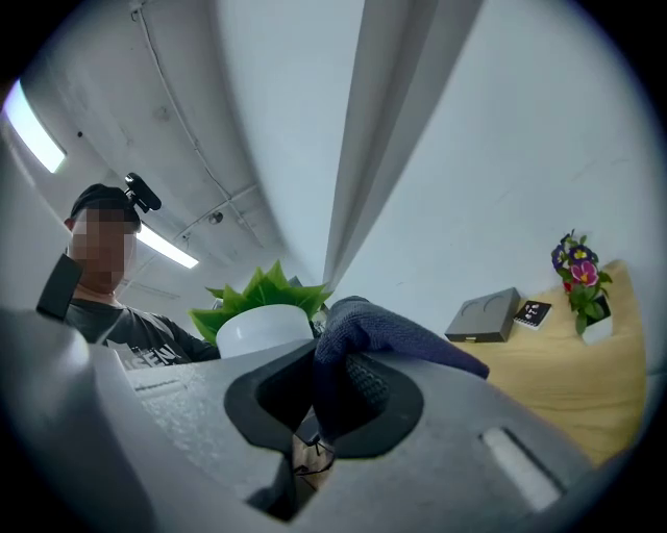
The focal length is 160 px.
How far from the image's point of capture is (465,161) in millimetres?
297

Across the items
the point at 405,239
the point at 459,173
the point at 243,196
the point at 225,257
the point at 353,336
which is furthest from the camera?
the point at 225,257

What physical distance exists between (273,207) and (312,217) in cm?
118.9

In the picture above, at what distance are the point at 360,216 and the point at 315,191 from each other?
27.8cm

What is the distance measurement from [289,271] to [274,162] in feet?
8.232

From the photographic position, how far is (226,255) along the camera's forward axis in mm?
2929

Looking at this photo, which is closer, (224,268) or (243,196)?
(243,196)

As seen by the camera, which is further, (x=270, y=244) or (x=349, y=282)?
(x=270, y=244)

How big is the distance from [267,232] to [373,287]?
2661 mm

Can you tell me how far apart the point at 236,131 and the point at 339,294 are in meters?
2.585

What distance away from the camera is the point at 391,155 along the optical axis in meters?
0.470

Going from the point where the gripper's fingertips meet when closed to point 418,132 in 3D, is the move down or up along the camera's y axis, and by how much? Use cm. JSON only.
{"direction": "up", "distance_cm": 43.2}

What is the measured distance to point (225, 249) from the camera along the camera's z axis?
2775 millimetres

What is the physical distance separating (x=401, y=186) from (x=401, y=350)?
1.948 feet

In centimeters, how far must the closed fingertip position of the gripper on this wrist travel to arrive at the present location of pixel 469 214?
53.4

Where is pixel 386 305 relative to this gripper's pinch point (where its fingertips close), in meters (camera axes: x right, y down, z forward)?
(0.465, 0.308, 1.167)

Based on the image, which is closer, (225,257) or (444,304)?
(444,304)

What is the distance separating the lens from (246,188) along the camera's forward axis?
6.604ft

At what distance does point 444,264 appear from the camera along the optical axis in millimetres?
561

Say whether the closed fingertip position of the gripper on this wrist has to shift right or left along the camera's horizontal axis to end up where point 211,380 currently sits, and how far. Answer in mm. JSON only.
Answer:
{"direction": "left", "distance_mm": 41}

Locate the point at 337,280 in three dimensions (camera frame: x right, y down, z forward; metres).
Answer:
(0.068, 0.234, 2.095)

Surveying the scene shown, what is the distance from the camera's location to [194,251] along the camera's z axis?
7.399ft

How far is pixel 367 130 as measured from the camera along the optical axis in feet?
1.392

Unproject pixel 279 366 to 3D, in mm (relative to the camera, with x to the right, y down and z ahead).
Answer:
(-25, 50, 66)

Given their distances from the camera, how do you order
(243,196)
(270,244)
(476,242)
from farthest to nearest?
(270,244) → (243,196) → (476,242)

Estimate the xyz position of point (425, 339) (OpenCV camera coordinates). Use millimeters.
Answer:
(56, 46, 81)

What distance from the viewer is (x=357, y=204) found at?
80.0cm
